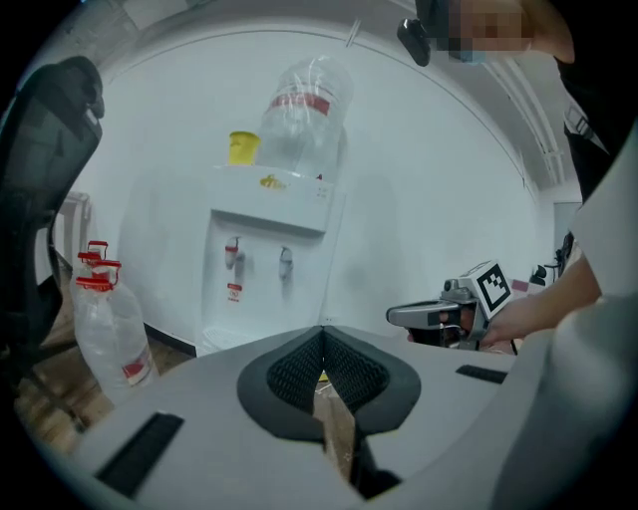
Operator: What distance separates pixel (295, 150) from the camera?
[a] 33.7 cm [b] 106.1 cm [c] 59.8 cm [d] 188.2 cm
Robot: a
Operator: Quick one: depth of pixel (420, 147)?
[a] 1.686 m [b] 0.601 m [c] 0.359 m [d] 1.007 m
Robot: b
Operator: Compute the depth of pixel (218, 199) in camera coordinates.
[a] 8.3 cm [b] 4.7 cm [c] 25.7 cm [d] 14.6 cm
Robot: c
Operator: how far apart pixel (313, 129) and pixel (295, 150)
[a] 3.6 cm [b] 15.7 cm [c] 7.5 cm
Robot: c
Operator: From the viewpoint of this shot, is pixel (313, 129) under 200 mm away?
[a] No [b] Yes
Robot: a
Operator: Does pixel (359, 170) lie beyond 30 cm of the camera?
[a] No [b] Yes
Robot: b
